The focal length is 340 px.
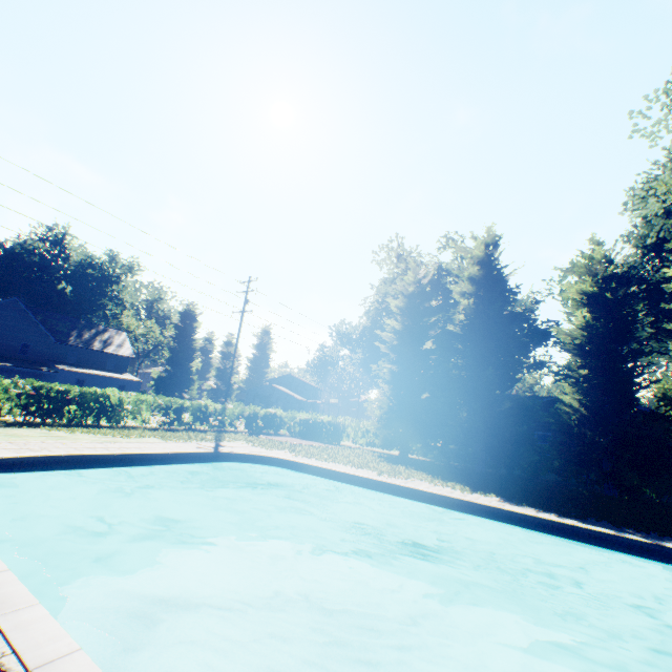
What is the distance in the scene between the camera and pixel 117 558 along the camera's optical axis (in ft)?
33.6

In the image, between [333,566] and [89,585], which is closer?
[89,585]

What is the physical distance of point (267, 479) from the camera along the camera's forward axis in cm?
1370

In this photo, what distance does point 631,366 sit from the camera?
16.1 metres

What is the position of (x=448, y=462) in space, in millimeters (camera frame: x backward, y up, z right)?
(-20688, -7790, 6950)

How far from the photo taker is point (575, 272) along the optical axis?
18.2 metres

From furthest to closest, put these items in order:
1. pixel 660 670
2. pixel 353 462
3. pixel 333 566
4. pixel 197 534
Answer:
1. pixel 353 462
2. pixel 197 534
3. pixel 333 566
4. pixel 660 670

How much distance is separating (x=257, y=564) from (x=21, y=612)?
9.18 metres

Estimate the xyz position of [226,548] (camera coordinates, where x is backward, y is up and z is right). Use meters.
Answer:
(-11.64, -7.37, -3.80)

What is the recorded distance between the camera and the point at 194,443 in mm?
14906

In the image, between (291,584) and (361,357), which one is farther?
(361,357)

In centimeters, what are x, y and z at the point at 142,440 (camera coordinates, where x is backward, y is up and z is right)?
(-1386, -431, -799)

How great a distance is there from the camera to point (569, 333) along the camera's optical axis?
16.5 metres

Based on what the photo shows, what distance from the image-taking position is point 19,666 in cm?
232

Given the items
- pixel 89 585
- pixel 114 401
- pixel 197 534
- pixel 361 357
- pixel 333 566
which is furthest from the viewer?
pixel 361 357

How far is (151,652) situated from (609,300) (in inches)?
777

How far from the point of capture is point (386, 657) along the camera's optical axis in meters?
6.68

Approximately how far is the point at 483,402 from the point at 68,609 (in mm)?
17599

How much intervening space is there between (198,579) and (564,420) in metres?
17.2

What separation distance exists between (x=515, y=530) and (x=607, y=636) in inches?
101

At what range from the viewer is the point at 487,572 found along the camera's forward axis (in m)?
9.26

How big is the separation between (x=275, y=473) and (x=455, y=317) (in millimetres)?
13263

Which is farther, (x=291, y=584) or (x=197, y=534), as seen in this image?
(x=197, y=534)
